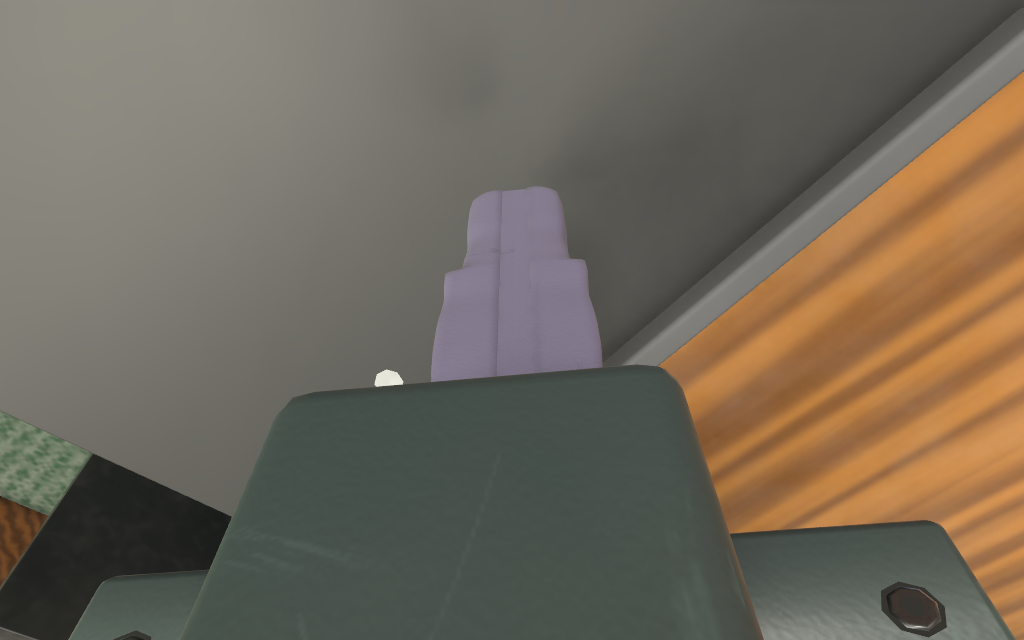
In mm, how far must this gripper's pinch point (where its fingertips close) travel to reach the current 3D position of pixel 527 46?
51

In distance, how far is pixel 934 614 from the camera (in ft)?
0.178

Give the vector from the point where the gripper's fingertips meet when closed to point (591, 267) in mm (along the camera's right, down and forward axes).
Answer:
(24, 7, 54)

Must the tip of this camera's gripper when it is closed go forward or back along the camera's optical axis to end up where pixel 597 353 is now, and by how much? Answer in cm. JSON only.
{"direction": "back", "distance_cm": 6.2}

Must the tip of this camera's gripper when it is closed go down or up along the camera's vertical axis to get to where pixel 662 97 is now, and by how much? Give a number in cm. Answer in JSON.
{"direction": "up", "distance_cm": 3.8}

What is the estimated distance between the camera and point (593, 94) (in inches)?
7.42

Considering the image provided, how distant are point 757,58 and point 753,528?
0.340 meters

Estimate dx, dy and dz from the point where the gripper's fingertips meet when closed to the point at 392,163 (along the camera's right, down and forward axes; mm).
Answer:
(-37, -22, 33)

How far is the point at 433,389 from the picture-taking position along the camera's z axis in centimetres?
5.1

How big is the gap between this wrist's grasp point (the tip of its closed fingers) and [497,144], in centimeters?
4.0

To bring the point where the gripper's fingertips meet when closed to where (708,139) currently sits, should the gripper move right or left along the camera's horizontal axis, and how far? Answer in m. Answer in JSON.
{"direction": "right", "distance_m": 0.056}

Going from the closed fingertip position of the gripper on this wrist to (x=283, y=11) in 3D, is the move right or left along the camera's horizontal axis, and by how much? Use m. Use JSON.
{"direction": "left", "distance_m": 0.061}

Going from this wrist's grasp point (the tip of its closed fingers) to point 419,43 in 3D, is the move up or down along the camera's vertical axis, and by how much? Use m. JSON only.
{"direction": "up", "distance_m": 0.049}

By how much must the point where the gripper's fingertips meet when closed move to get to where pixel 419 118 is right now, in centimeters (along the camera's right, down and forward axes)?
(-2.8, -3.3, 2.5)

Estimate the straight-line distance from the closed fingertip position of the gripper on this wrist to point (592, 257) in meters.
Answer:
0.057

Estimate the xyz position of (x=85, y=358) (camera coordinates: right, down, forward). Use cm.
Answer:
(-15.2, 1.4, 24.0)

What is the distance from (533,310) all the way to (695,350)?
25.6cm

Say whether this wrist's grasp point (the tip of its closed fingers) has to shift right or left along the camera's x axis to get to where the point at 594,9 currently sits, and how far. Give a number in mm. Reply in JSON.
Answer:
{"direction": "right", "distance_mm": 20}

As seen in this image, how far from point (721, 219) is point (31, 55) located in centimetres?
20.1

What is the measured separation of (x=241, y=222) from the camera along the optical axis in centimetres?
21.0
